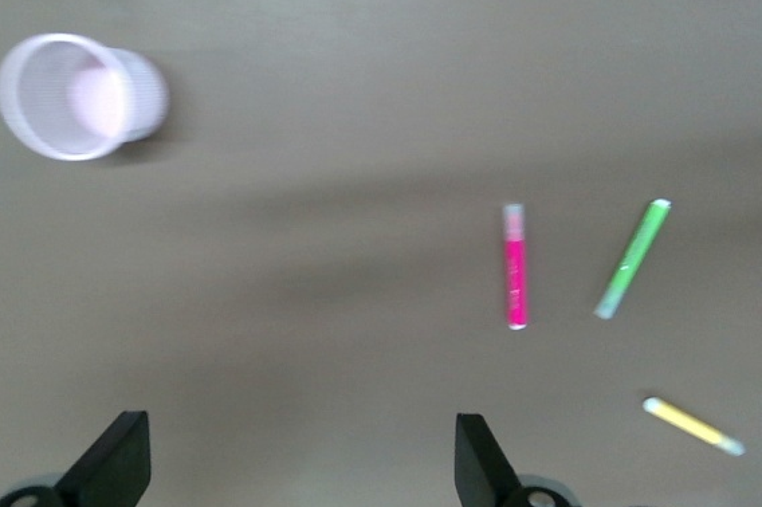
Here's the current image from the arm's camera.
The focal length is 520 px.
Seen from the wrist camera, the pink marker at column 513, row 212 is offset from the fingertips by 18.3 cm right.
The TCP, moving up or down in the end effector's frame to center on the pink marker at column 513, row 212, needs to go 4.7 cm up.
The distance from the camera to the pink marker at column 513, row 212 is 51.1 cm.
